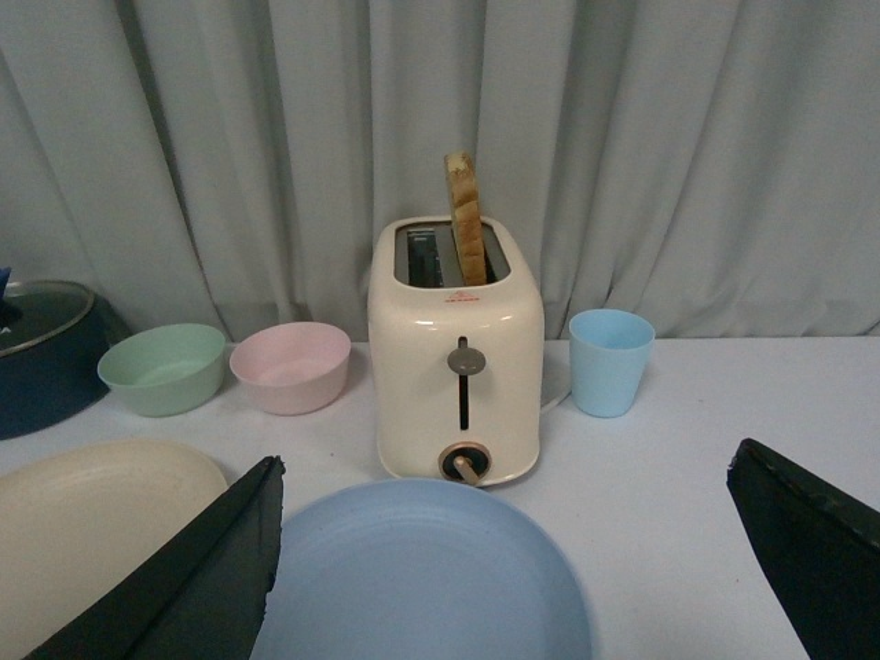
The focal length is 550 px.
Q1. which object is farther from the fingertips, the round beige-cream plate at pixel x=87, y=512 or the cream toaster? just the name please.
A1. round beige-cream plate

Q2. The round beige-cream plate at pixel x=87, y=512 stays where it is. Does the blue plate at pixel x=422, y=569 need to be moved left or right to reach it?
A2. left

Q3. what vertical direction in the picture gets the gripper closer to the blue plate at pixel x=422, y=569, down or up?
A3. down

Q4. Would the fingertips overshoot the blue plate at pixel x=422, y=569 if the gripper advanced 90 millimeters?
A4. Nope

